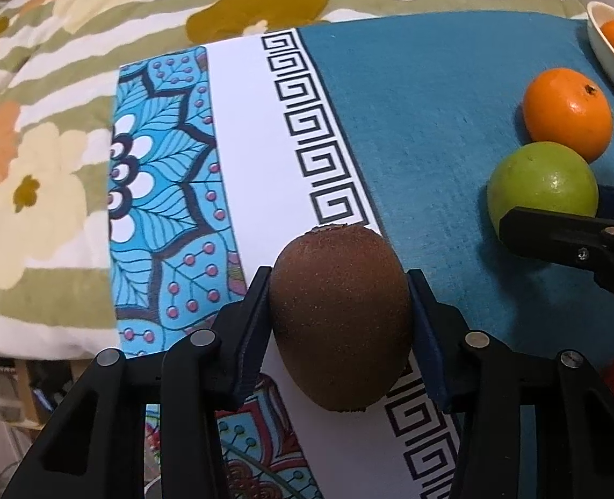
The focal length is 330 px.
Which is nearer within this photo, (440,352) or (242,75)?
(440,352)

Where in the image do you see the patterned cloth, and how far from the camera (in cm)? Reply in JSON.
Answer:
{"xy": [258, 142], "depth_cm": 15.9}

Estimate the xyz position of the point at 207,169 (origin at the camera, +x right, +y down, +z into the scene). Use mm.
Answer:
(-50, -38, 154)

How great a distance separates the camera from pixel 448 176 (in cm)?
15.3

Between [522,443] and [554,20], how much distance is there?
36.0 cm

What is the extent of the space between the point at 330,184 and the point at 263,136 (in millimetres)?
43

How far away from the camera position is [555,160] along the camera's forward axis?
10.1 cm

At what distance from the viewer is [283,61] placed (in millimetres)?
176

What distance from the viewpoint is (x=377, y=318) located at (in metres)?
0.10

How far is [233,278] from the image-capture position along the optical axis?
0.458 ft

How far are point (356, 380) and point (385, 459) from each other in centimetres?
5.6

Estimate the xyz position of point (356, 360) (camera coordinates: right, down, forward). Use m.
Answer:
(0.014, 0.033, 0.094)

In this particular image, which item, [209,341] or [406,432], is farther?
[406,432]

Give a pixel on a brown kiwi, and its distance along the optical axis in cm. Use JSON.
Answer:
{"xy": [341, 320], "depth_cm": 9.4}

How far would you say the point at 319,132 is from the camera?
0.16 metres

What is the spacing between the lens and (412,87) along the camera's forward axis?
17.0 centimetres

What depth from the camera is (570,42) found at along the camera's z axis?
7.43 inches

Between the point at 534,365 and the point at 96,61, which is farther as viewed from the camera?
the point at 96,61

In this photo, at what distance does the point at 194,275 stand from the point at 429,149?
0.428 feet
